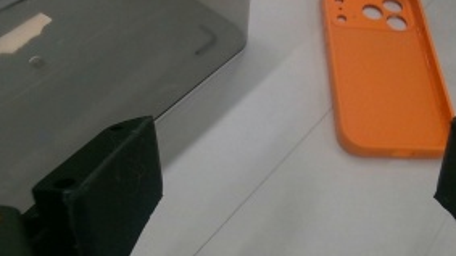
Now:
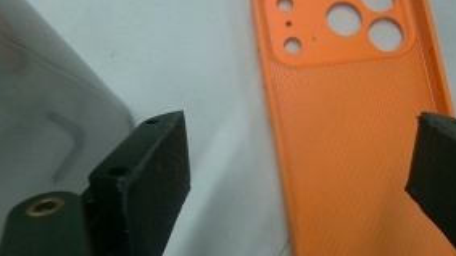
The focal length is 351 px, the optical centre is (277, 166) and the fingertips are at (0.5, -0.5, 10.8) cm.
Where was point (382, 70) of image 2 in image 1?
[394, 37]
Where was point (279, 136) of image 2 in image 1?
[331, 53]
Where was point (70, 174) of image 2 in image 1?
[207, 54]
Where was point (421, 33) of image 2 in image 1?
[418, 23]
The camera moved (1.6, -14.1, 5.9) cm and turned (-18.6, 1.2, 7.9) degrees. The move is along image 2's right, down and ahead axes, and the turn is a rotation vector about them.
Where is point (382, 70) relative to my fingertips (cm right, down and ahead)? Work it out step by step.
Match in image 1: (394, 37)
Lens distortion: small
Without the rotation = (394, 37) rotated by (18.6, -1.2, -7.9) degrees = (378, -133)
Shift in y = -133 - 70 = -203 px
Pixels from centre = -133 - 166 = -299 px
Depth = (focal length × move down - pixels from centre × move ahead) / shift = (351 × (-14.1) - (-299) × 5.9) / (-203) = (-4949.1 - (-1764.1)) / (-203) = -3185 / (-203) = 15.7 cm
Right of the camera = (x - centre x) × depth / focal length = (382 - 277) × 15.7 / 351 = 4.7 cm
Down from the camera = (y - centre y) × depth / focal length = (70 - 166) × 15.7 / 351 = -4.3 cm
Offset = (right, down, depth) - fingertips = (4.7, -4.3, 15.7) - (0.5, -0.5, 10.8) = (4.2, -3.8, 4.9) cm
Would closing now pinch that exact spot? no
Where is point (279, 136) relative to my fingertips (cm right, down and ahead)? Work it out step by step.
Match in image 1: (331, 53)
Lens distortion: small
Without the rotation = (331, 53) rotated by (18.6, -1.2, -7.9) degrees = (305, -100)
Shift in y = -100 - 136 = -236 px
Pixels from centre = -100 - 166 = -266 px
Depth = (focal length × move down - pixels from centre × move ahead) / shift = (351 × (-14.1) - (-266) × 5.9) / (-236) = (-4949.1 - (-1569.4)) / (-236) = -3379.7 / (-236) = 14.3 cm
Right of the camera = (x - centre x) × depth / focal length = (279 - 277) × 14.3 / 351 = 0.1 cm
Down from the camera = (y - centre y) × depth / focal length = (136 - 166) × 14.3 / 351 = -1.2 cm
Offset = (right, down, depth) - fingertips = (0.1, -1.2, 14.3) - (0.5, -0.5, 10.8) = (-0.4, -0.7, 3.5) cm
Would closing now pinch that exact spot? no
